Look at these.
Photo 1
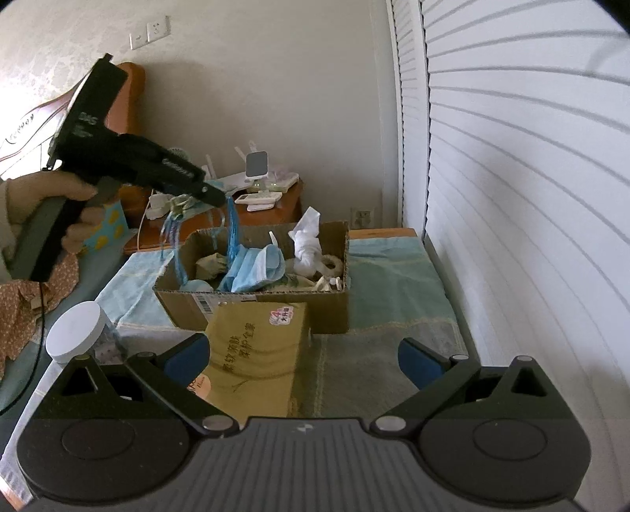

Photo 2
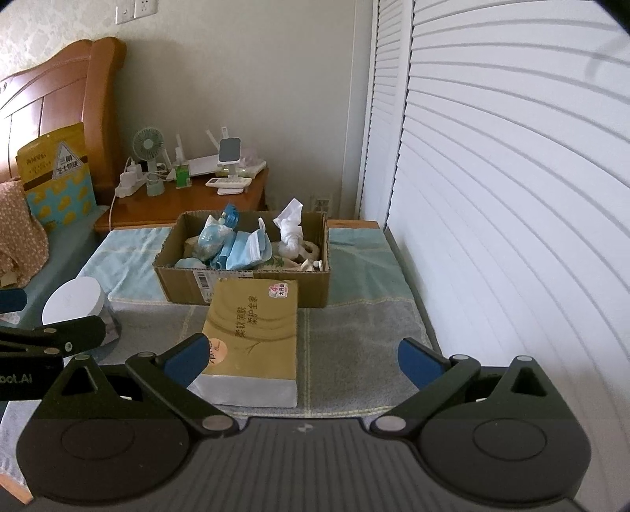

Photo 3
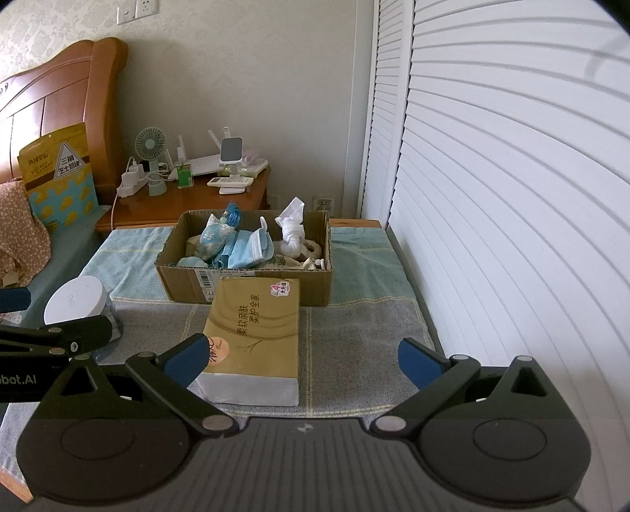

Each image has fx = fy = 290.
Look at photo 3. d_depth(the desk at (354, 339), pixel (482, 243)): 7 centimetres
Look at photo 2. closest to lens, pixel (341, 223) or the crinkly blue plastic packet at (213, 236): The crinkly blue plastic packet at (213, 236)
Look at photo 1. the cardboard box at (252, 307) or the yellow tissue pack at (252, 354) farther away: The cardboard box
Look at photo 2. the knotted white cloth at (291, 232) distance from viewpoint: 40 centimetres
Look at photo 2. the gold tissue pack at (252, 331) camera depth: 27 centimetres
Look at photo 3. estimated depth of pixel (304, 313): 37 centimetres
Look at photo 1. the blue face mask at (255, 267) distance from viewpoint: 33 centimetres
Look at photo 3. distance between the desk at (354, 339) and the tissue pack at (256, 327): 12 centimetres
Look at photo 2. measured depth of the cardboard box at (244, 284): 32 centimetres
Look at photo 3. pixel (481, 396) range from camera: 8 centimetres
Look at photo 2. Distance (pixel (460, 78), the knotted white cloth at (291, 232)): 30 centimetres
